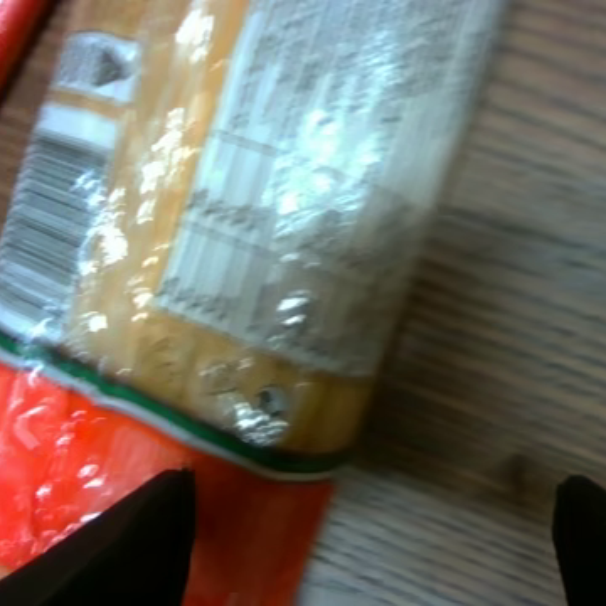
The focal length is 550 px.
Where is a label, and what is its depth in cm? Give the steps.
Location: (98, 73)
Edges: (92, 96), (108, 34)
Size in the image = √((108 - 92)² + (96 - 34)²) = 64 px
True size ≈ 1.1 cm
Distance from the camera = focal length × true size / size in the image = 550 × 1.1 / 64 = 9.5 cm
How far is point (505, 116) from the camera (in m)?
0.12
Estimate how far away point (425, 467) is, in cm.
12.0
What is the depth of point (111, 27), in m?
0.10
